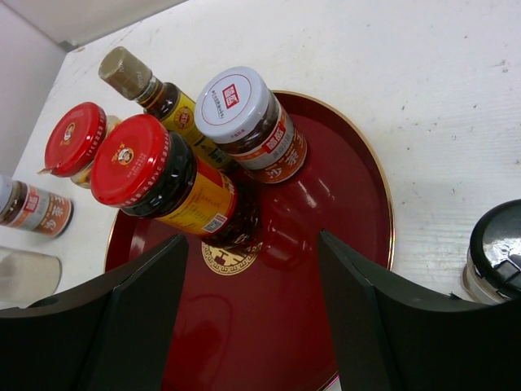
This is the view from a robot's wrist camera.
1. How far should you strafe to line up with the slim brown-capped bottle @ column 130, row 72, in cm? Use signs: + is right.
-8.8
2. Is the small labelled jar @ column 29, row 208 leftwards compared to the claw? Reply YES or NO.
YES
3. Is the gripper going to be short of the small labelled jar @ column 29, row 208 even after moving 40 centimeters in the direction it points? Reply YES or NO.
NO
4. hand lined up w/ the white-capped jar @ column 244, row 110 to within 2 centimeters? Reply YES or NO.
YES
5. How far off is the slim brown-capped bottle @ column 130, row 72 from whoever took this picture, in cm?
22.7
